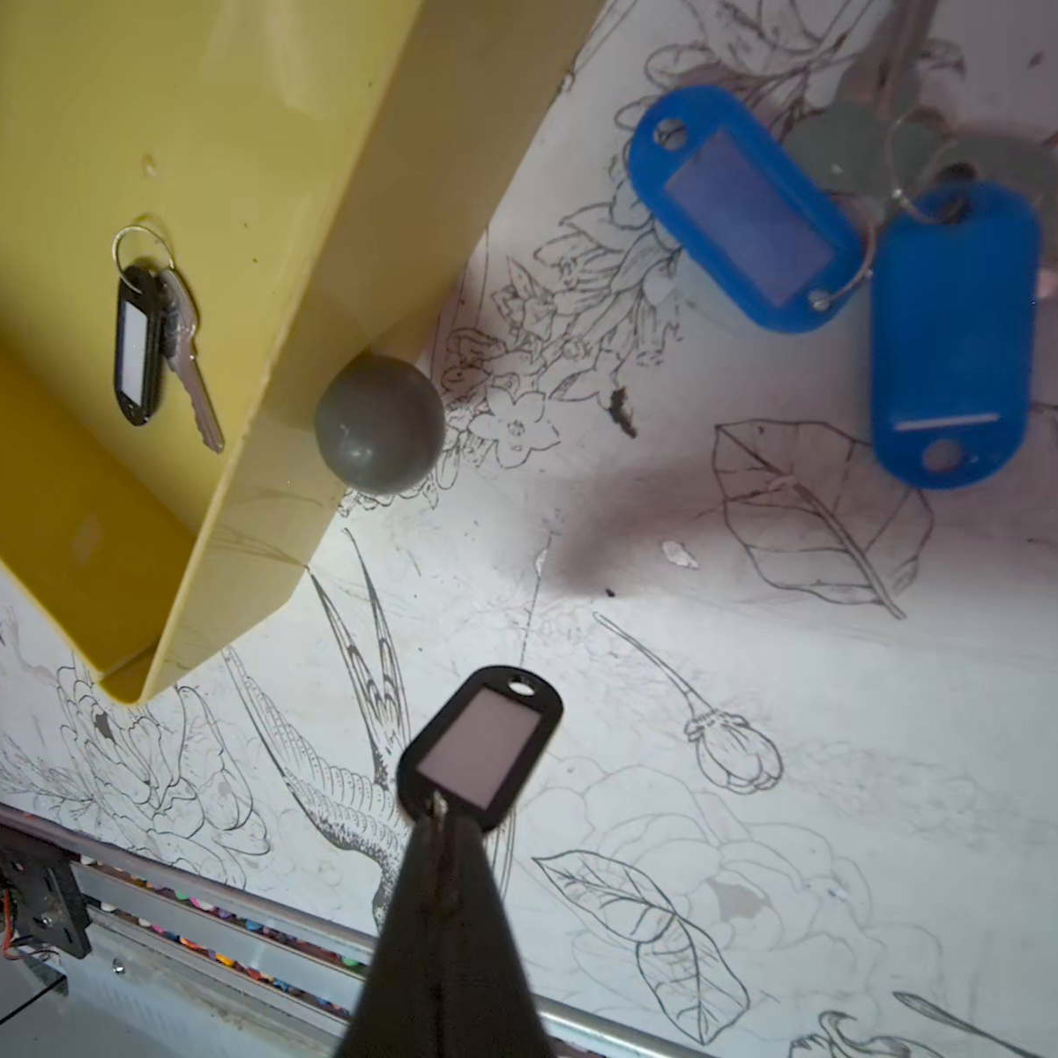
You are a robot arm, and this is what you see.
1. How should the grey knob at (378, 424) be displaced, using the camera's left/right, up/down and forward/back directions, so that it sits where the drawer key at (142, 345) is?
a. right 0.083 m, down 0.034 m, forward 0.069 m b. left 0.083 m, down 0.034 m, forward 0.069 m c. left 0.083 m, up 0.034 m, forward 0.069 m d. right 0.083 m, up 0.034 m, forward 0.069 m
c.
2. Looking at the gripper camera image, is the grey knob narrower than 0.012 m?
a. Yes b. No
b.
